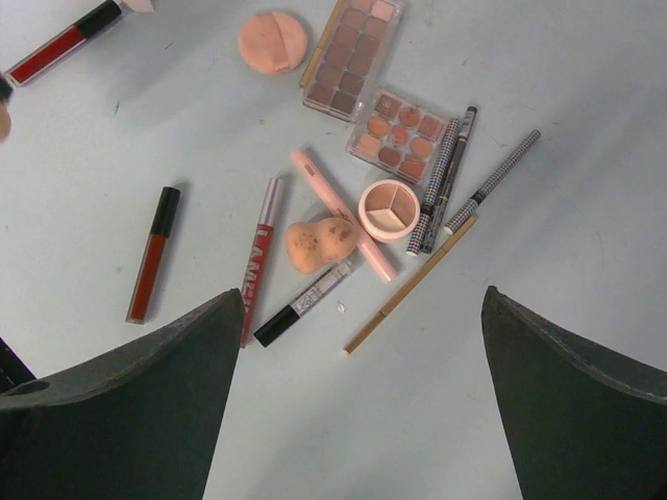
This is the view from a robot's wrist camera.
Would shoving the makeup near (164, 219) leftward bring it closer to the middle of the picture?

No

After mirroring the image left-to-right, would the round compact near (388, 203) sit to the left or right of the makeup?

Left

